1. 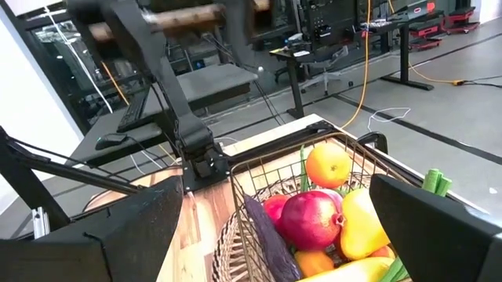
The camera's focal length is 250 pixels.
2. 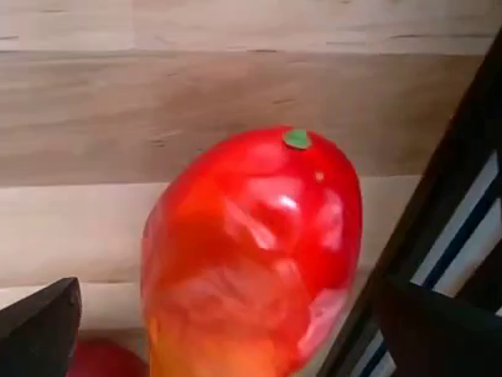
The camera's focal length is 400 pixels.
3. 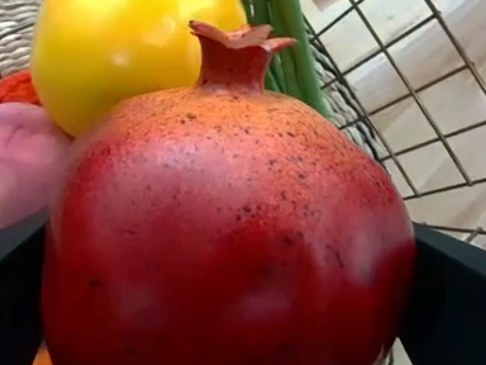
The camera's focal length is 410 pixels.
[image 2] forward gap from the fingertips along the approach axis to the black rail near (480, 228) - 4 cm
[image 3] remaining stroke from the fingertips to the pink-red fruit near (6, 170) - 2 cm
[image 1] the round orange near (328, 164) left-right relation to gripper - Right
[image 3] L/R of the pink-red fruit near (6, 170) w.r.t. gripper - Left
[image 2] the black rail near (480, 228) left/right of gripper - Right
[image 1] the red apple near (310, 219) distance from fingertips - 24 cm
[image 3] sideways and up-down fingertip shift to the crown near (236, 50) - Right by 0 cm / up by 5 cm
